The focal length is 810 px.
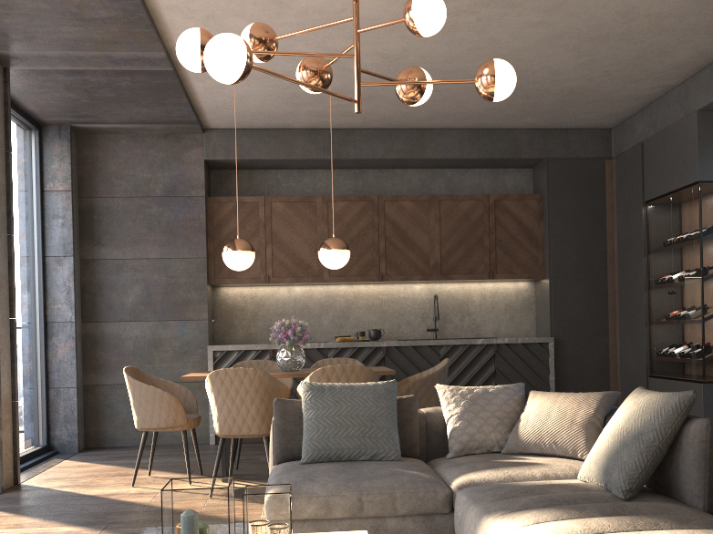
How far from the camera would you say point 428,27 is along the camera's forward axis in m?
3.60

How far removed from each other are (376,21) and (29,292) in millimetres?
3895

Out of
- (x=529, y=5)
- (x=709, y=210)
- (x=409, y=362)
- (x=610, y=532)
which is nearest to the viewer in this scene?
(x=610, y=532)

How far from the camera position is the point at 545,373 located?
26.0 feet

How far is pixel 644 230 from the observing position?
747 centimetres

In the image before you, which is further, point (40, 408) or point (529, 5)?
point (40, 408)

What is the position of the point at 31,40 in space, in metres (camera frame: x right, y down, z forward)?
(-2.13, -1.48, 5.48)

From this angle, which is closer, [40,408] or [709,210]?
[709,210]

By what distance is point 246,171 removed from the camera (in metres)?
8.46

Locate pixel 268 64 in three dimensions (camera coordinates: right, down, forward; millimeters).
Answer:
(-653, -1502, 6169)

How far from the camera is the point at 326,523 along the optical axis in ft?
11.5

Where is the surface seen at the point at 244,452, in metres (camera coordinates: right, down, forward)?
(-0.99, 1.65, 7.07)

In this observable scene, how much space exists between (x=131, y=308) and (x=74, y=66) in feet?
8.38

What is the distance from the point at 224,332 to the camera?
27.2ft

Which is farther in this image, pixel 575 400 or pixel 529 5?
pixel 529 5

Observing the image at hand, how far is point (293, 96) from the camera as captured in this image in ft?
22.9

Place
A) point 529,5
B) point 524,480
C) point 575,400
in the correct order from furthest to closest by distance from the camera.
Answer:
point 529,5, point 575,400, point 524,480

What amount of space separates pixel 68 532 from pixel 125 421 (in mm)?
3506

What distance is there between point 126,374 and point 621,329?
4.84m

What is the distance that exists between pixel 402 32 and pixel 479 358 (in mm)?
3510

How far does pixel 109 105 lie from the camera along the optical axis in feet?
22.9

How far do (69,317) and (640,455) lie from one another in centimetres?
576

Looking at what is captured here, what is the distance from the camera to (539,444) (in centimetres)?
402
